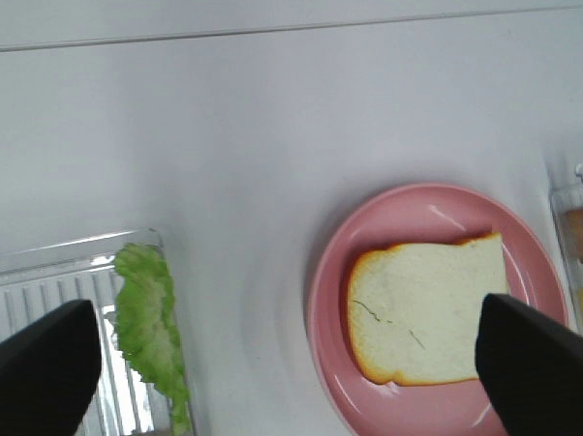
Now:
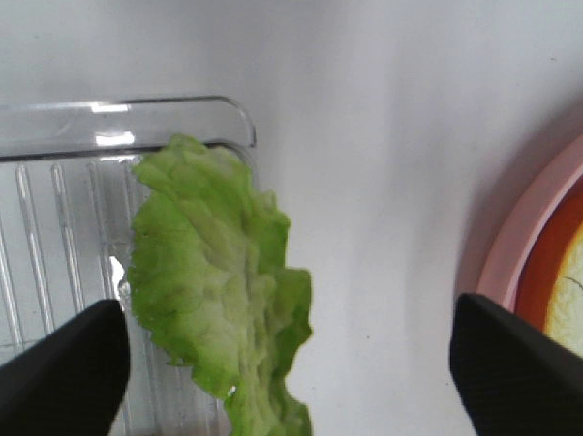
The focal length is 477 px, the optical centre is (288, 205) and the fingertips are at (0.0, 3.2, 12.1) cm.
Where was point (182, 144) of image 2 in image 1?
[128, 245]
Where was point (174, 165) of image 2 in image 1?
[128, 256]
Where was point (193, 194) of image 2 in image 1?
[136, 268]
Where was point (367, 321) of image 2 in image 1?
[256, 348]
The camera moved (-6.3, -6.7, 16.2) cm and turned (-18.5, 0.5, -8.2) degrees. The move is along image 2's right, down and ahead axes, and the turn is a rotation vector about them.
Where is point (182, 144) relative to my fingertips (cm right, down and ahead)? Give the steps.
In image 1: (128, 245)
Lens distortion: small
With the camera's turn undone = (128, 245) rotated by (18.5, -0.5, 8.2) degrees = (125, 64)
Disparity in y = 64 - 144 = -80 px
Pixels from centre = 64 - 205 = -141 px
Depth = (focal length * move down - pixels from centre * move ahead) / disparity = (477 * (-6.7) - (-141) * 16.2) / (-80) = (-3195.9 - (-2284.2)) / (-80) = -911.7 / (-80) = 11.4 cm
Right of the camera = (x - centre x) * depth / focal length = (182 - 288) * 11.4 / 477 = -2.5 cm
Down from the camera = (y - centre y) * depth / focal length = (144 - 205) * 11.4 / 477 = -1.5 cm
From the fingertips = (right, down, depth) - fingertips = (-2.5, -1.5, 11.4) - (0.0, 3.2, 12.1) = (-2.5, -4.7, -0.7) cm
Between the fingers? no
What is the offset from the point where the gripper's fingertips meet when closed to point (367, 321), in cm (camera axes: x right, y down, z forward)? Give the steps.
In image 1: (256, 348)
Lens distortion: small
With the camera's turn undone = (256, 348) rotated by (18.5, -0.5, 8.2) degrees = (245, 184)
Disparity in y = 184 - 321 = -137 px
Pixels from centre = 184 - 205 = -21 px
Depth = (focal length * move down - pixels from centre * move ahead) / disparity = (477 * (-6.7) - (-21) * 16.2) / (-137) = (-3195.9 - (-340.2)) / (-137) = -2855.7 / (-137) = 20.8 cm
Right of the camera = (x - centre x) * depth / focal length = (367 - 288) * 20.8 / 477 = 3.4 cm
Down from the camera = (y - centre y) * depth / focal length = (321 - 205) * 20.8 / 477 = 5.1 cm
From the fingertips = (right, down, depth) - fingertips = (3.4, 5.1, 20.8) - (0.0, 3.2, 12.1) = (3.4, 1.9, 8.7) cm
Between the fingers? no
